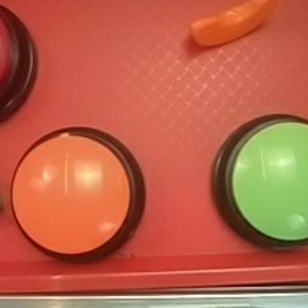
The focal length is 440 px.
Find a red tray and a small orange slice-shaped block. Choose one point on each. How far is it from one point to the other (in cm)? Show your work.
Red tray: pixel (157, 260), depth ≈ 28.7 cm
Small orange slice-shaped block: pixel (234, 16), depth ≈ 27.7 cm
Offset across the image ≈ 16.4 cm
Depth offset = 28.7 - 27.7 = 1.0 cm
Distance = sqrt(offset across the image^2 + depth offset^2) = sqrt(16.4^2 + 1.0^2) = 16.4 cm
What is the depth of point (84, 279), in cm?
27.9
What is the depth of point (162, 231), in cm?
29.0
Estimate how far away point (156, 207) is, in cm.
29.1
